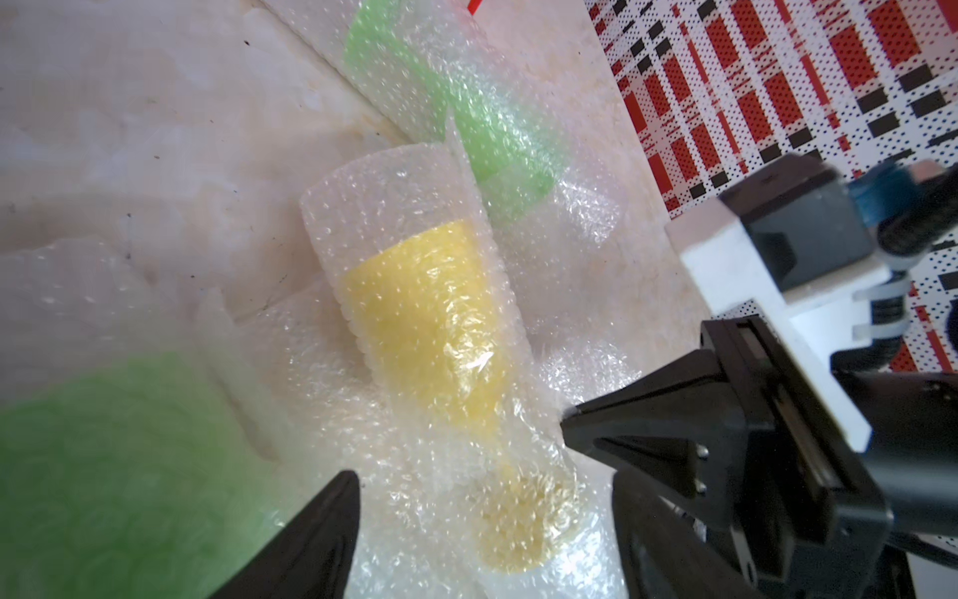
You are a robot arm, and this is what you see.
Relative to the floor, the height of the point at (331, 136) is 0.0 inches.
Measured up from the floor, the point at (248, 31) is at 0.0 inches.
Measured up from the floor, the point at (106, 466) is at 3.0 inches.
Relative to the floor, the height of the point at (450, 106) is 2.2 inches.
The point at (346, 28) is 1.7 inches above the floor.
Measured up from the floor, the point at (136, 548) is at 3.0 inches.
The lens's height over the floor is 8.8 inches.
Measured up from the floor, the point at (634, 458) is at 4.5 inches.
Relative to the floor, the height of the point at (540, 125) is 3.3 inches.
